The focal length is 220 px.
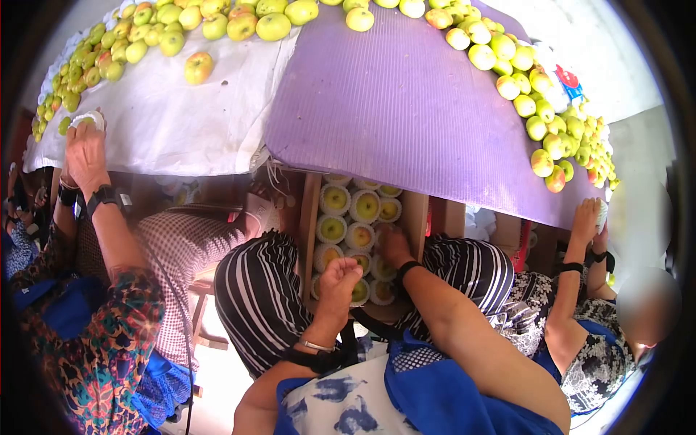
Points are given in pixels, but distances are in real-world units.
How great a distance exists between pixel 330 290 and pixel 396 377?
0.160 meters

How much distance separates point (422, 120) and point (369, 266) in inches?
15.54

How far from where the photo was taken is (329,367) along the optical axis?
278 mm

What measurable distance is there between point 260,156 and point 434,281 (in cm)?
35.2

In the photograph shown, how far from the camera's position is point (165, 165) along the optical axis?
0.274 meters

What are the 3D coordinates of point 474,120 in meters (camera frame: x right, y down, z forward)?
(0.270, -0.193, 0.360)

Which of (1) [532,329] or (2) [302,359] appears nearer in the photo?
(2) [302,359]

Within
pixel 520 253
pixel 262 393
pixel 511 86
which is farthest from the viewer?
pixel 520 253

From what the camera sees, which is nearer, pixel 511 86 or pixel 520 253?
pixel 511 86

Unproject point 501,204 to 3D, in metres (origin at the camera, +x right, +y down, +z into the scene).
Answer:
(0.313, -0.021, 0.353)

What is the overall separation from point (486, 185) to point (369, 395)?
39.4cm

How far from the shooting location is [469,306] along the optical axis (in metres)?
0.285

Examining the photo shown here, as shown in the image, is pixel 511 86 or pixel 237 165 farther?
pixel 511 86

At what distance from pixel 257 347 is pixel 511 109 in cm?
72.4

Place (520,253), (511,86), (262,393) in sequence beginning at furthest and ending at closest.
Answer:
(520,253) → (511,86) → (262,393)

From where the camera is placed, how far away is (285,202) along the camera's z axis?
2.107 ft

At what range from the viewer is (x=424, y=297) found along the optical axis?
0.355 m

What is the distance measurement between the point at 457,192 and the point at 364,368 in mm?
311

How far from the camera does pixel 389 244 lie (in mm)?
536

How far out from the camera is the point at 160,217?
0.833 ft

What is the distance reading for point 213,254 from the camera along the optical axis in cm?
38.3

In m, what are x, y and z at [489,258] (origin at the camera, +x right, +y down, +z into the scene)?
(0.279, 0.081, 0.347)

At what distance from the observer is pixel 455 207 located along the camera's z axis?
0.569 m
